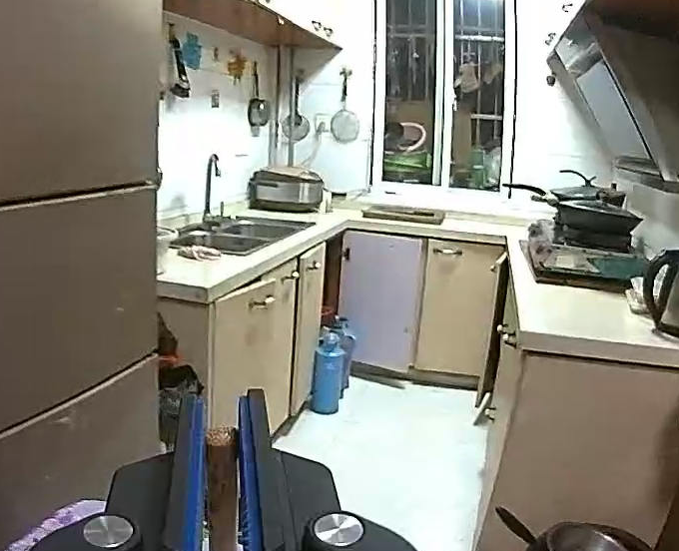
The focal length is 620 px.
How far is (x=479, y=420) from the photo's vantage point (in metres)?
2.66

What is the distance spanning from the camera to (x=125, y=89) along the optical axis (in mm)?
976

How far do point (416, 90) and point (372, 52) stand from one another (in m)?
0.32

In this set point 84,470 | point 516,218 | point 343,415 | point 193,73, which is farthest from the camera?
point 516,218

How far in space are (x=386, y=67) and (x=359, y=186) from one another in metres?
0.68

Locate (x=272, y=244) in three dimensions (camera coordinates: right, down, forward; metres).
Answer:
(-0.241, -0.113, 2.203)

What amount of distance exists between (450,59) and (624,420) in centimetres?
237.4

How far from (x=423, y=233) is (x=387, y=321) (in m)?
0.46

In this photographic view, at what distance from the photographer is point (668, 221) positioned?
1886 mm

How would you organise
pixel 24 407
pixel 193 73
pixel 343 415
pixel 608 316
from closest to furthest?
pixel 24 407, pixel 608 316, pixel 193 73, pixel 343 415

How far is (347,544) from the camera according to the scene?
3.19 inches

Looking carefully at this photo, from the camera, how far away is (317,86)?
3.24 meters

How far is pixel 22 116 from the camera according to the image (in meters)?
0.77

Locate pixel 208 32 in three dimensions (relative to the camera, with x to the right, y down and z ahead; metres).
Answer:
(-0.544, -1.060, 2.489)

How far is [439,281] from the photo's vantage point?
2.85m

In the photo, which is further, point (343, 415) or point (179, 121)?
point (343, 415)

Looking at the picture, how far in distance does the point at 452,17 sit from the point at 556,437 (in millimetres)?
2470

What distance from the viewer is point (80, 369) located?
96.8 centimetres

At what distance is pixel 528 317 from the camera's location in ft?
4.88

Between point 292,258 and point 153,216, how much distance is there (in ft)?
3.59

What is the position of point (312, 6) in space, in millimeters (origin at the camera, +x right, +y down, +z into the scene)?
(-88, -1198, 2575)

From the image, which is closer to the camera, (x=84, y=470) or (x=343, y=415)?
(x=84, y=470)
